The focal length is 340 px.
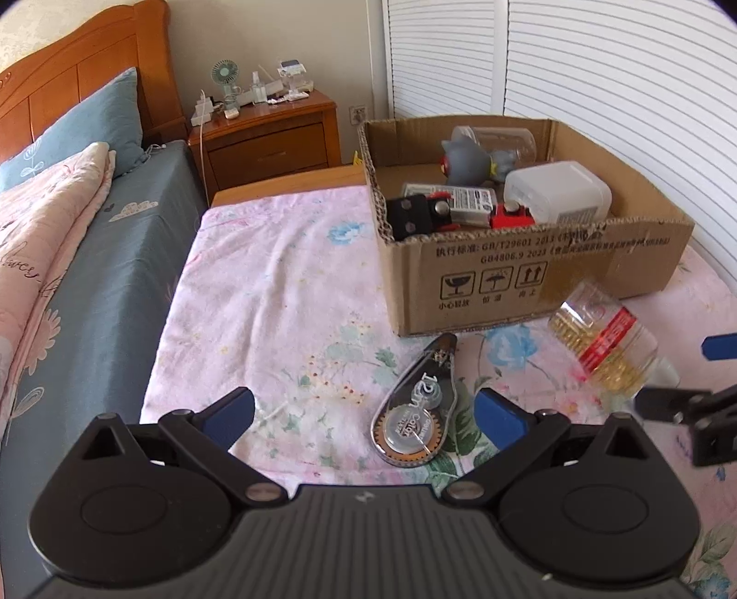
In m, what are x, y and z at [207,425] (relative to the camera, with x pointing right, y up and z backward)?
(-0.050, -0.037, -0.097)

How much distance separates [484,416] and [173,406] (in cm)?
19.0

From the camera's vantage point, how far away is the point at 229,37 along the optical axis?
91.5 centimetres

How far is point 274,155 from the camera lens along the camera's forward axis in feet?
3.240

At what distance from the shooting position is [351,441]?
17.7 centimetres

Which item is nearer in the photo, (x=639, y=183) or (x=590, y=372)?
(x=590, y=372)

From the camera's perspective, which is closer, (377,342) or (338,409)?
(338,409)

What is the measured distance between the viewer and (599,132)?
446 millimetres

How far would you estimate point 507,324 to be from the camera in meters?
0.220

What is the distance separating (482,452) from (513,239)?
11.4 centimetres

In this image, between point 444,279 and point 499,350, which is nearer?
point 444,279

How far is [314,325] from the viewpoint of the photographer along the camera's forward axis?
0.236 m

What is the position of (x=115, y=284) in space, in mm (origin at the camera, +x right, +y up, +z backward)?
(-394, 40, -440)

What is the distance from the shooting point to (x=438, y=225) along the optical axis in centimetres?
21.8

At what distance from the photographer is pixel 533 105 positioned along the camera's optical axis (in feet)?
1.880

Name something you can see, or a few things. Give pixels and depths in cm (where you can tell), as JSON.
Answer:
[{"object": "box", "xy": [530, 272], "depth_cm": 18.6}, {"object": "flowered cloth", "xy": [285, 295], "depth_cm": 25.9}, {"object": "bed", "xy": [68, 258]}, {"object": "bottle", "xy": [604, 346], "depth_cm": 15.4}, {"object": "grey toy", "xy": [465, 159], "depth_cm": 28.8}, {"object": "cluttered nightstand", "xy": [271, 134], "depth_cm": 93.1}]

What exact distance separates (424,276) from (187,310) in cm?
19.3

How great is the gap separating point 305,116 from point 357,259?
86.7cm
